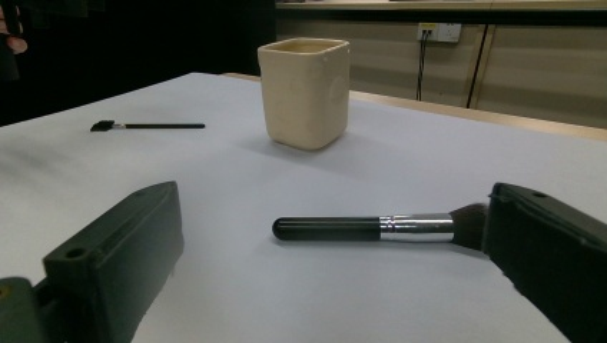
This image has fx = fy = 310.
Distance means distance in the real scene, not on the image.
From pixel (302, 103) to pixel (294, 122) it is 2.6 cm.
The picture puts pixel (209, 23) at a depth of 111.8 cm.
Along the camera's viewing axis, pixel (392, 75) is 150.1 cm out.
The distance from the camera to pixel (420, 26) is 132.8 cm.
In this image, the depth of pixel (146, 75) is roughly 96.3 cm.
Of the two, pixel (30, 160) and pixel (302, 103), the farther is pixel (30, 160).
The camera is separated from pixel (294, 122) by 33.8 cm.
As the crow flies, pixel (209, 23) to pixel (420, 26) is 87.2 cm.
